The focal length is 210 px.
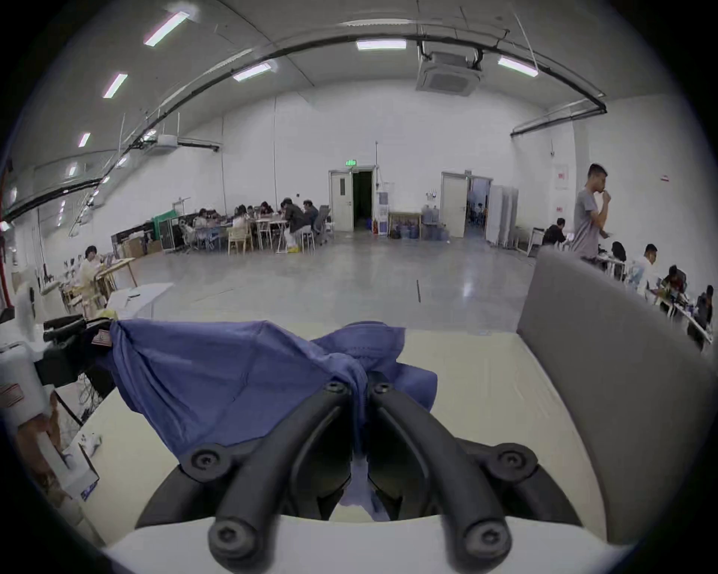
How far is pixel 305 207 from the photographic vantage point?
4843mm

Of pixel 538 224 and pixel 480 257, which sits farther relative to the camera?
pixel 538 224

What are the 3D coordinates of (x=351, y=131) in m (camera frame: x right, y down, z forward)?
(-0.237, -4.945, 5.568)

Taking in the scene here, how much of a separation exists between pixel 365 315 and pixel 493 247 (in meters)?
5.321

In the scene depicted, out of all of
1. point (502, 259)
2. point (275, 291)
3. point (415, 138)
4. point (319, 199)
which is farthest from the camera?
point (319, 199)

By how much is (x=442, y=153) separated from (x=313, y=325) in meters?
6.814

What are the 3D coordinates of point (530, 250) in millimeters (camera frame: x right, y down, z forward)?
(5023, -1093, 4837)

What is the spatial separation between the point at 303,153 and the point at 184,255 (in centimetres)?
505.2

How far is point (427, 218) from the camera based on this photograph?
5.915 m

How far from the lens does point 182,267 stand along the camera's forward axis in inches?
159.05

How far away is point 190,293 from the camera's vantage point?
8.800ft

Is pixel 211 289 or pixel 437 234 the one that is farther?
pixel 437 234

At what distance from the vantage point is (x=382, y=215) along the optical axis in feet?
20.992

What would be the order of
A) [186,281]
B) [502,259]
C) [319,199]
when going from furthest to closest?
[319,199], [502,259], [186,281]

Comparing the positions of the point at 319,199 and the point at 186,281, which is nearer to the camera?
the point at 186,281

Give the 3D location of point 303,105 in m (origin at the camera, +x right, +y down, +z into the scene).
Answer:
(-1.843, -6.108, 5.266)

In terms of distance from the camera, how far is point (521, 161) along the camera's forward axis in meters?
4.924

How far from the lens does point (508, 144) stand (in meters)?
4.824

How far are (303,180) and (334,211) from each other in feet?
4.961

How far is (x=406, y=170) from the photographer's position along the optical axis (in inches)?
231.83

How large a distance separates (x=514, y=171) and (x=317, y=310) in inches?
297.22

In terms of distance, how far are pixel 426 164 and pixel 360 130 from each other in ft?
7.608

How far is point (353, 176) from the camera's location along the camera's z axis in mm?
6381
